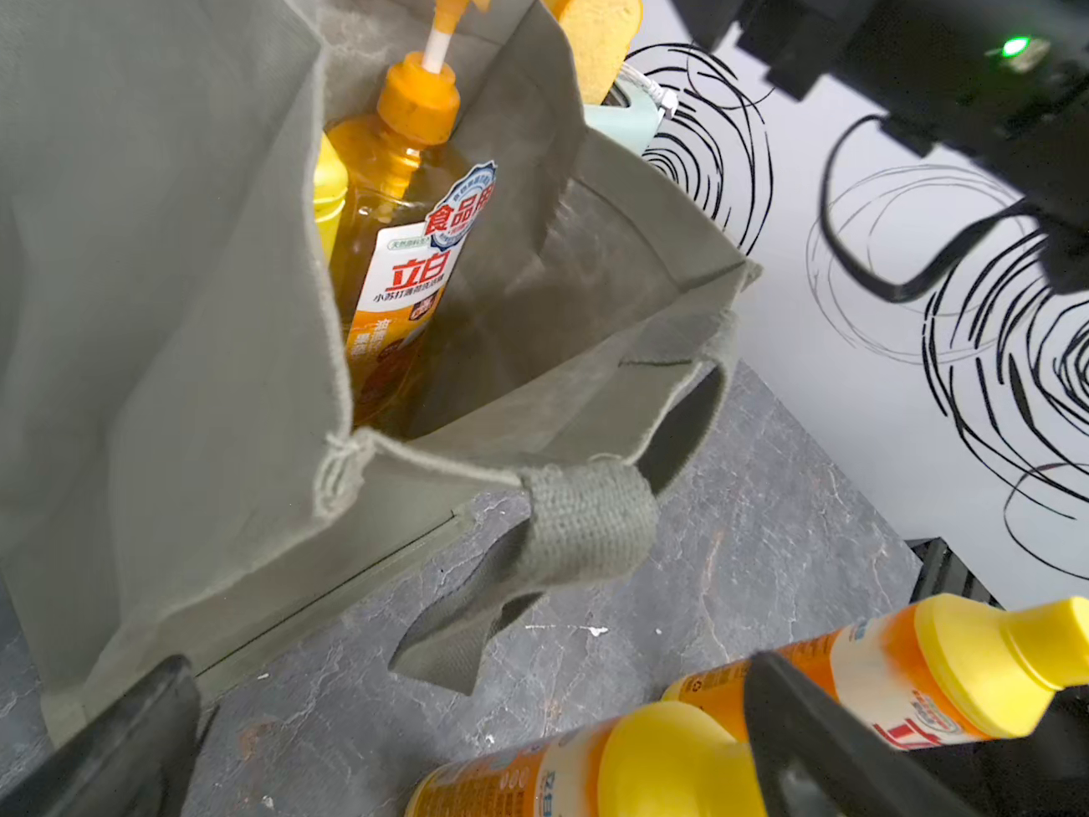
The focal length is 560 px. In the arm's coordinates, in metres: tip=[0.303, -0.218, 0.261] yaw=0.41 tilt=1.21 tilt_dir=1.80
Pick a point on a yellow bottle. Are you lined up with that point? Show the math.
Yellow bottle: pixel (951, 670)
Going straight down, the gripper lands at: (246, 795)
Offset right in the image ≈ 0.255 m
Offset up in the image ≈ 0.035 m
Image right, in the arm's axes = (cos(yaw), sin(yaw)) = (cos(0.41), sin(0.41)) = (0.917, 0.399)
Image up, in the arm's axes = (-sin(yaw), cos(yaw)) = (-0.399, 0.917)
Move = offset right × image right + offset up × image up = 0.255 × (0.917, 0.399) + 0.035 × (-0.399, 0.917) = (0.220, 0.134) m
New position = tip + move = (0.303, -0.218) + (0.220, 0.134) = (0.523, -0.084) m
Distance to move = √(0.220² + 0.134²) = 0.258 m
Lined up (within 0.02 m)? 0.258 ≥ 0.02, so no
